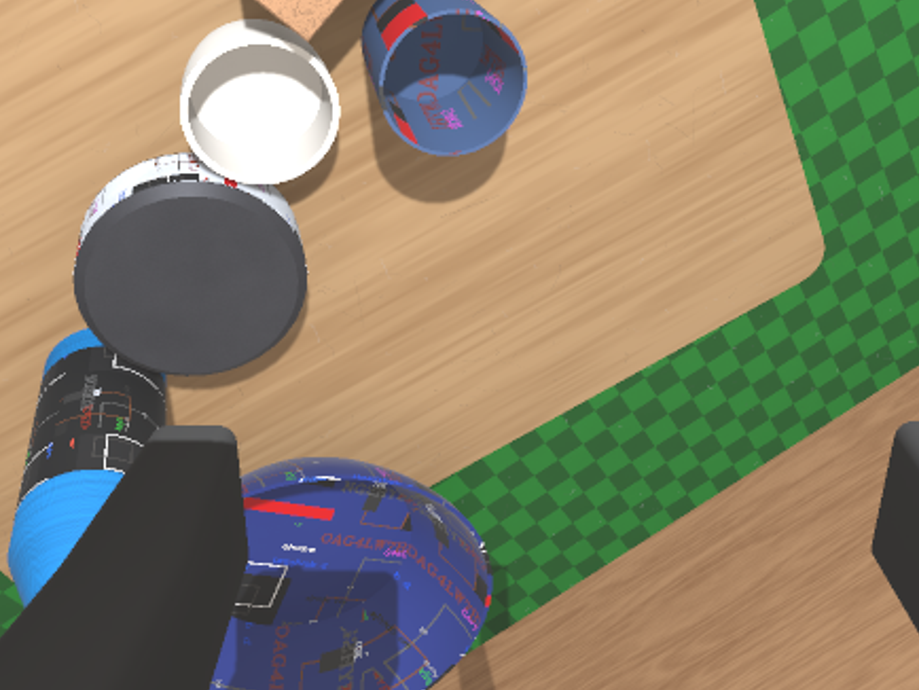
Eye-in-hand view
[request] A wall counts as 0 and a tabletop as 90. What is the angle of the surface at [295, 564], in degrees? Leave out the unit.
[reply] 90
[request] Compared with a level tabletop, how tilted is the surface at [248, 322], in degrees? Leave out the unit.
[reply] 0
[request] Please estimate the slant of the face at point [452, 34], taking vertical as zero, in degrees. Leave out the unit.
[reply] 90
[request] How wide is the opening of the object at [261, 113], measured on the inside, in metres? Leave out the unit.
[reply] 0.050
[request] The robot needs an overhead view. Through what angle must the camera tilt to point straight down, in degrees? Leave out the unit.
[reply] 36
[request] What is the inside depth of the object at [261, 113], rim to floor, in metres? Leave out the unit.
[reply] 0.024
